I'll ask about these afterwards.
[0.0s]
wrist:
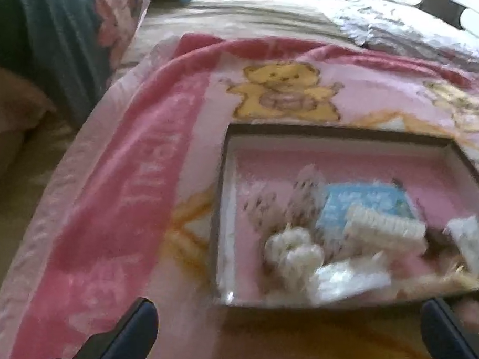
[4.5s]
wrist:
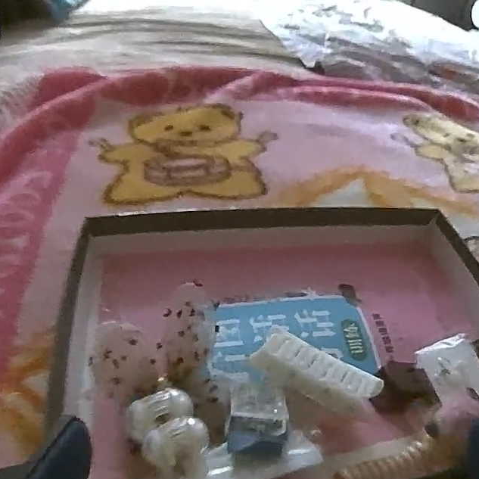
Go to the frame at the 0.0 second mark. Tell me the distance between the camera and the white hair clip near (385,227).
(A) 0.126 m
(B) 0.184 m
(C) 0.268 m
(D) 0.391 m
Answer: (C)
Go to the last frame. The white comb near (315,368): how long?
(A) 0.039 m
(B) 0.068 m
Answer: (B)
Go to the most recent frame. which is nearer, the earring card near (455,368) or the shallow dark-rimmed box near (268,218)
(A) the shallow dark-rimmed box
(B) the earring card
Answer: (B)
